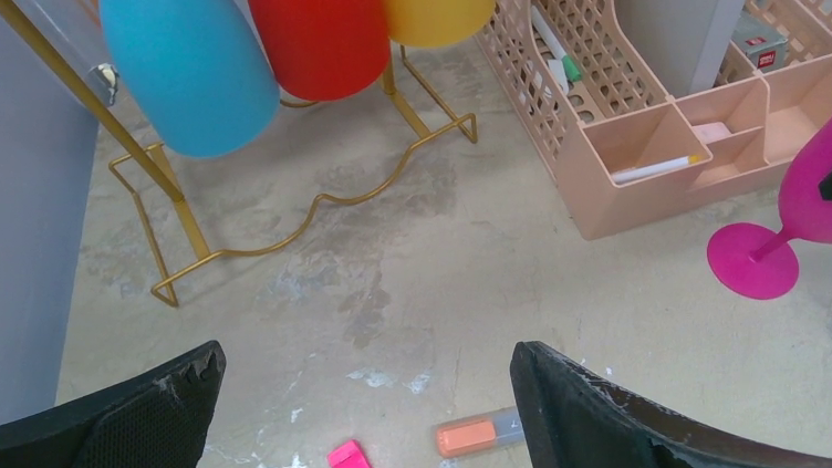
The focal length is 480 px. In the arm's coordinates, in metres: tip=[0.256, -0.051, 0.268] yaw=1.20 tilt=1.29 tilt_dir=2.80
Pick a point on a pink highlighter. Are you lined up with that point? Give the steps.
Pink highlighter: at (347, 459)
Going straight down, the gripper lands at: (420, 444)
Gap right in the image ≈ -0.057 m
Gap up in the image ≈ -0.011 m
Image right, in the arm's axes = (cos(yaw), sin(yaw)) = (cos(1.20), sin(1.20)) = (0.362, 0.932)
Image up, in the arm's axes = (-sin(yaw), cos(yaw)) = (-0.932, 0.362)
Move = gap right · image right + gap up · image up = -0.057 · (0.362, 0.932) + (-0.011) · (-0.932, 0.362) = (-0.010, -0.057) m
New position = tip + move = (0.256, -0.051) + (-0.010, -0.057) = (0.246, -0.108) m
Length of the move = √((-0.010)² + (-0.057)²) = 0.058 m
Lined up (within 0.02 m)? 0.058 ≥ 0.02, so no
